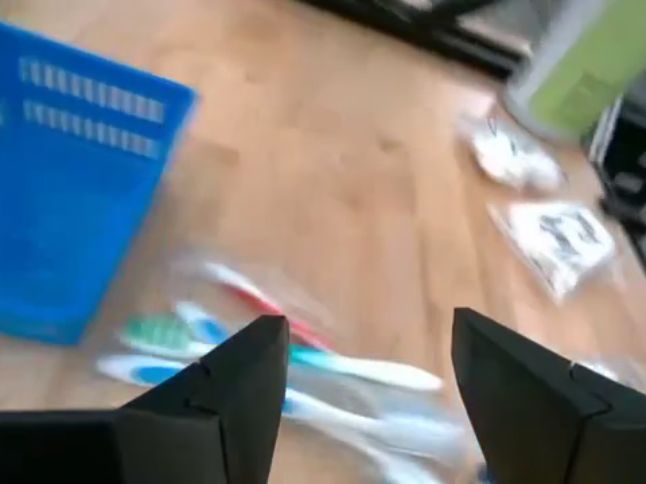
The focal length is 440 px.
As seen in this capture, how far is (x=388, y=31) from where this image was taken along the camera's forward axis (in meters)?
0.52

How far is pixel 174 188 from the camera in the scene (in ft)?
0.88

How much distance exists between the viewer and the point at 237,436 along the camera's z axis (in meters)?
0.07

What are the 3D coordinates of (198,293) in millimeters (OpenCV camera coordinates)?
(-66, 27, 231)

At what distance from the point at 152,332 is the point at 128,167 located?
113 millimetres

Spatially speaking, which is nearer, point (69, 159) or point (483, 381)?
point (483, 381)

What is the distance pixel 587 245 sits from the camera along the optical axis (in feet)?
1.08

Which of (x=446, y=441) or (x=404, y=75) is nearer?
(x=446, y=441)

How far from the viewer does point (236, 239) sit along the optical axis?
0.26m

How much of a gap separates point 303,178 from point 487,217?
159 mm

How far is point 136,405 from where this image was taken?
0.198 feet

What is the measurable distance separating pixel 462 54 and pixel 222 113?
0.34 metres

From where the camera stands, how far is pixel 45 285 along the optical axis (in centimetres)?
20.6

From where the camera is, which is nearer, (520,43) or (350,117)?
(350,117)

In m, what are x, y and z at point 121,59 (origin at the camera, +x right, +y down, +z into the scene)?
(-0.151, -0.137, 0.329)

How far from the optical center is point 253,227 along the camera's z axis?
271mm

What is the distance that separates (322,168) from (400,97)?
158mm
